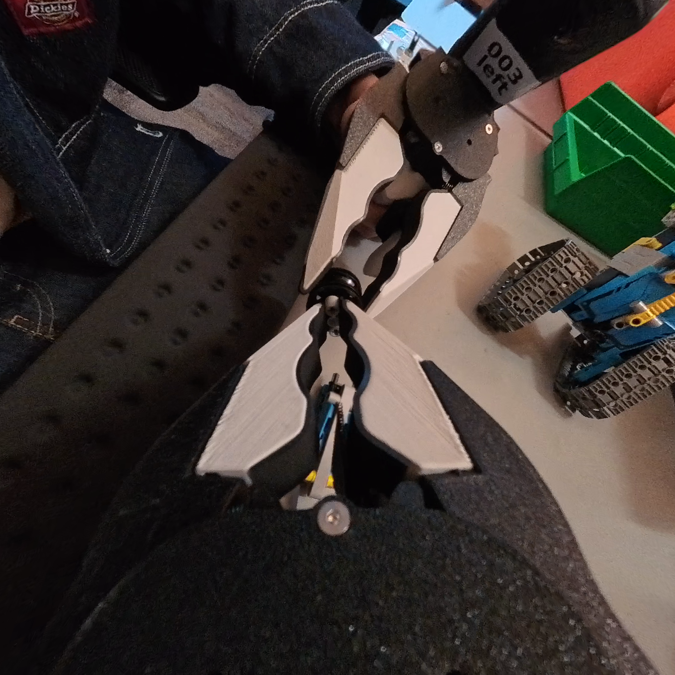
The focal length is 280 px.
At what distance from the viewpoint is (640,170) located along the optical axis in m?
0.34

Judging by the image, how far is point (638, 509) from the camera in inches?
11.08

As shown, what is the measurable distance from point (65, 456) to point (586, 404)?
393 millimetres

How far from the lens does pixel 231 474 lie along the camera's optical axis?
0.207 feet

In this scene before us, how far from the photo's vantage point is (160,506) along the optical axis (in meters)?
0.06

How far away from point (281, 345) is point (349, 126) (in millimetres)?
123

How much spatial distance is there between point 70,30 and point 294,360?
0.27 metres

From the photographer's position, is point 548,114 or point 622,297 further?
point 548,114

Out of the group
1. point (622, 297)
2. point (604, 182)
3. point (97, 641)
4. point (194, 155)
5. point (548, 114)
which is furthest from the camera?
point (548, 114)

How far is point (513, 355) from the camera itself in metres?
0.30

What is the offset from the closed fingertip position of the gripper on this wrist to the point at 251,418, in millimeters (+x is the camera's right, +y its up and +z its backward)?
(-22, -37, 77)

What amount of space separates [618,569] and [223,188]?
0.46 metres

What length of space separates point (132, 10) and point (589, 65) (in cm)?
79.0

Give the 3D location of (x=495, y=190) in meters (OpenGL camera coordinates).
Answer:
(0.224, 0.208, -0.401)

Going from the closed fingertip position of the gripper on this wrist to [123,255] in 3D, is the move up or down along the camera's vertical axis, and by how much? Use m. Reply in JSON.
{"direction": "up", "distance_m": 0.057}

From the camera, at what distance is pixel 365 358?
0.10m

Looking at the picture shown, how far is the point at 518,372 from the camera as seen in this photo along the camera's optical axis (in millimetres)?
290

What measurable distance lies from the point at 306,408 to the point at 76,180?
0.30 m

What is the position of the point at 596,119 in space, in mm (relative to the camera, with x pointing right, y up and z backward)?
(424, 357, -464)

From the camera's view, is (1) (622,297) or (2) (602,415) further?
(2) (602,415)

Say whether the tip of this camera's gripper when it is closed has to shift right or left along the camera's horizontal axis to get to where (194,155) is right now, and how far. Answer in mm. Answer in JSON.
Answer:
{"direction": "left", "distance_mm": 150}

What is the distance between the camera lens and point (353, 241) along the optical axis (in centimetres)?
27.3

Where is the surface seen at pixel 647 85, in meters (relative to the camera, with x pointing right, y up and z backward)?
(0.483, 0.393, -0.441)

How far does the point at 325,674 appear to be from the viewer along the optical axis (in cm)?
3.6

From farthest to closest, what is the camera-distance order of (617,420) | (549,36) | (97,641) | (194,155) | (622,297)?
(617,420), (194,155), (622,297), (549,36), (97,641)

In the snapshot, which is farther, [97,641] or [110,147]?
[110,147]

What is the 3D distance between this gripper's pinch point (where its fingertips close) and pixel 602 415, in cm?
29.3
